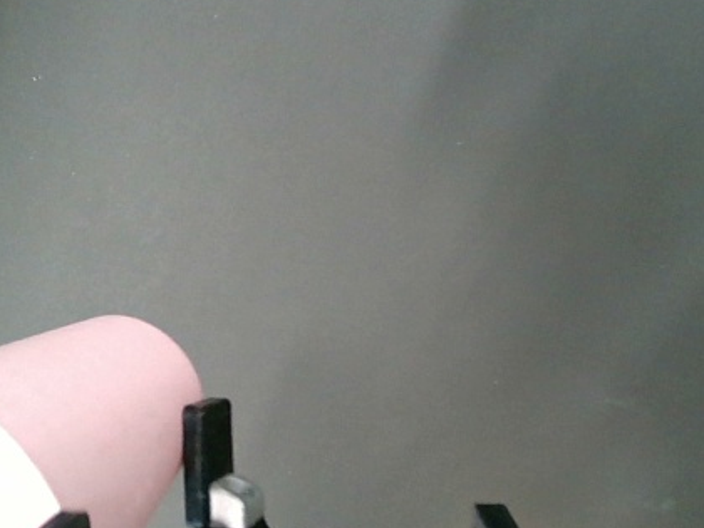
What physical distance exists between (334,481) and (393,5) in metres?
0.45

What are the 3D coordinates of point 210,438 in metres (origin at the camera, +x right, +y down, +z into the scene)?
(-0.051, 0.062, 0.226)

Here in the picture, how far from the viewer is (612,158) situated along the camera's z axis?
21.17 inches

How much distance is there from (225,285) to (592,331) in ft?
1.08

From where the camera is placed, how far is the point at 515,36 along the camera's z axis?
0.51 m

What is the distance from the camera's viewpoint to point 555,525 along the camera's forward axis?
0.66 meters

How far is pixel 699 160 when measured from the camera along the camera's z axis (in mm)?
529

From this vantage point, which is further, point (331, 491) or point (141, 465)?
point (331, 491)

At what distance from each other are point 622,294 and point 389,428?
0.24 meters

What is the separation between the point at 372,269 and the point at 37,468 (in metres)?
0.42

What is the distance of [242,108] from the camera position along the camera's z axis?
526mm

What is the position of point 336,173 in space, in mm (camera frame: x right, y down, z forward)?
(-14, -75, 545)

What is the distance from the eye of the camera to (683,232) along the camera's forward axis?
0.55 meters

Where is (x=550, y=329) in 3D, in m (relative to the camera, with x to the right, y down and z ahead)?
(0.178, 0.060, 0.594)

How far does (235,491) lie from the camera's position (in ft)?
0.73

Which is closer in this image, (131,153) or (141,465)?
(141,465)

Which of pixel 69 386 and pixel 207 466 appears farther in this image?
pixel 207 466

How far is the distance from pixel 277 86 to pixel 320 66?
0.124ft

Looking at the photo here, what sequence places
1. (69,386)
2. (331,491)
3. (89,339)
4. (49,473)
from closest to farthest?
(49,473), (69,386), (89,339), (331,491)

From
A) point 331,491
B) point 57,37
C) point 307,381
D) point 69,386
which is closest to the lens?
point 69,386

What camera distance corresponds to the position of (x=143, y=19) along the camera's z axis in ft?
1.65

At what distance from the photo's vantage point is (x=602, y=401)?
24.08 inches

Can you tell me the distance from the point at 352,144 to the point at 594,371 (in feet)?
0.99
